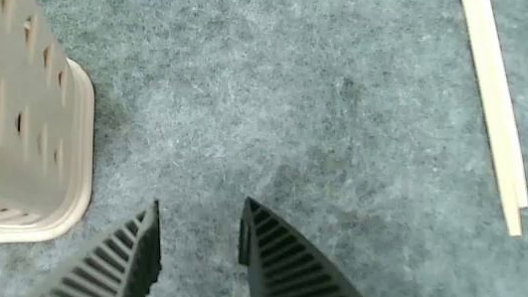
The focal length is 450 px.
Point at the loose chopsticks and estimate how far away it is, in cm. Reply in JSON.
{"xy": [490, 74], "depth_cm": 17.3}
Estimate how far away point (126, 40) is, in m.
0.18
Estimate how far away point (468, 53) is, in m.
0.17
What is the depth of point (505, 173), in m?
0.16
